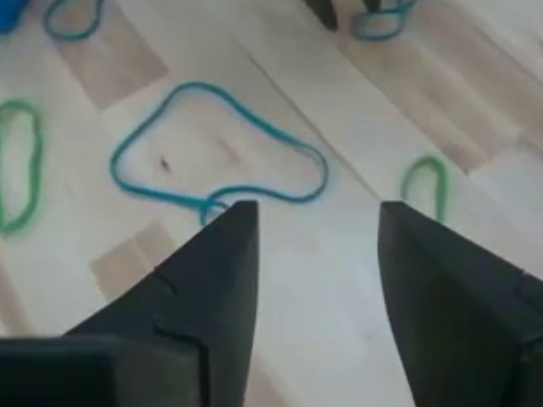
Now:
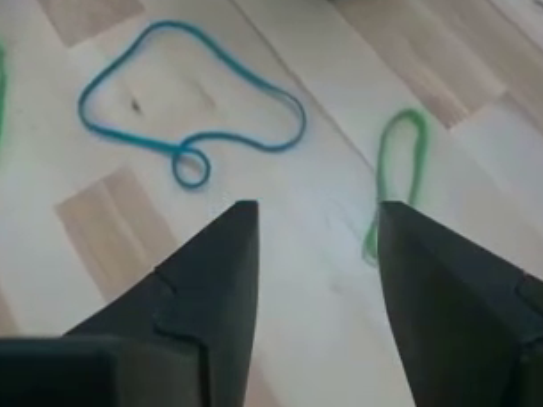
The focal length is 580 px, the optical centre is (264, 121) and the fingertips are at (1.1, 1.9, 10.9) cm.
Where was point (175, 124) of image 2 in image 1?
[202, 179]
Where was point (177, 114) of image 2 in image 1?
[203, 170]
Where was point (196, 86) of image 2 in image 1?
[221, 143]
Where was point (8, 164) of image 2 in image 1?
[45, 224]
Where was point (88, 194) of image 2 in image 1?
[121, 250]
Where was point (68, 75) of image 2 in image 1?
[100, 137]
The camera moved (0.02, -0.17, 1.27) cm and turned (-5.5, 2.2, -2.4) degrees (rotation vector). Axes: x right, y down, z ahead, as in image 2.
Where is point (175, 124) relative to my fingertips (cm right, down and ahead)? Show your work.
In image 1: (202, 179)
Lens distortion: small
With the camera's turn undone = (202, 179) rotated by (5.5, -2.2, 2.4) degrees = (178, 120)
Parallax in y = 120 - 124 = -4 px, too small to triangulate
Depth ~ 28.2 cm
Right of the camera = (x - centre x) * depth / focal length = (175 - 264) * 28.2 / 580 = -4.3 cm
Down from the camera = (y - centre y) * depth / focal length = (124 - 121) * 28.2 / 580 = 0.1 cm
From the fingertips = (right, down, depth) - fingertips = (-4.3, 0.1, 28.2) - (1.1, 1.9, 10.9) = (-5.4, -1.8, 17.3) cm
Between the fingers? no
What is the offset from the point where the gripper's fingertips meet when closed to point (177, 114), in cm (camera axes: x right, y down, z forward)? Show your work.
In image 1: (203, 170)
Lens distortion: small
With the camera's turn undone = (203, 170) rotated by (5.5, -2.2, 2.4) degrees = (180, 111)
Parallax in x = 180 - 177 = 3 px, too small to triangulate
Depth ~ 28.5 cm
Right of the camera = (x - centre x) * depth / focal length = (177 - 264) * 28.5 / 580 = -4.3 cm
Down from the camera = (y - centre y) * depth / focal length = (114 - 121) * 28.5 / 580 = -0.3 cm
From the fingertips = (right, down, depth) - fingertips = (-4.3, -0.3, 28.5) - (1.1, 1.9, 10.9) = (-5.4, -2.2, 17.6) cm
Between the fingers? no
